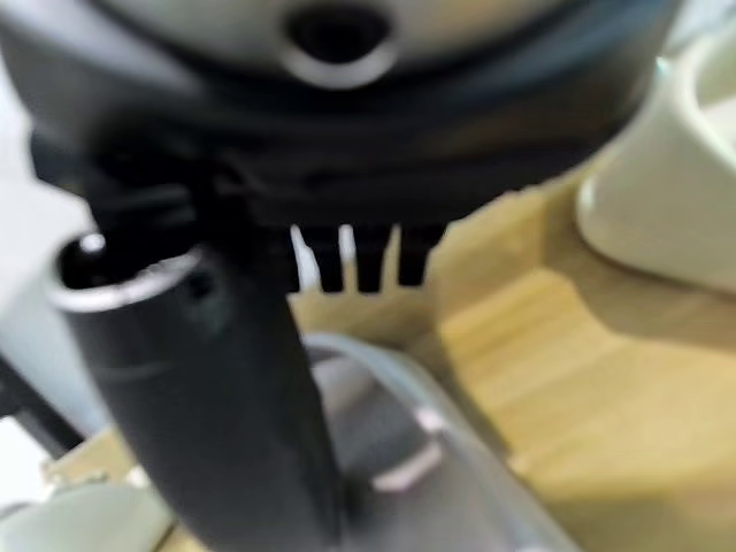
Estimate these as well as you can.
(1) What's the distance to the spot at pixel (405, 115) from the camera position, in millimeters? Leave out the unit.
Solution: 47
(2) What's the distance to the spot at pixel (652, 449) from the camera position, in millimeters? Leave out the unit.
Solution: 97
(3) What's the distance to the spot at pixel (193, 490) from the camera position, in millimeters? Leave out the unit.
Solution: 72
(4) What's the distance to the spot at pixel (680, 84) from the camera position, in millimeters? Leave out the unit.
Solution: 98
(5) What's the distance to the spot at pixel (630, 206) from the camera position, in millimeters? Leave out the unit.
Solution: 126
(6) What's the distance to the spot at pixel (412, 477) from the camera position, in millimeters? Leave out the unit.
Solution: 134
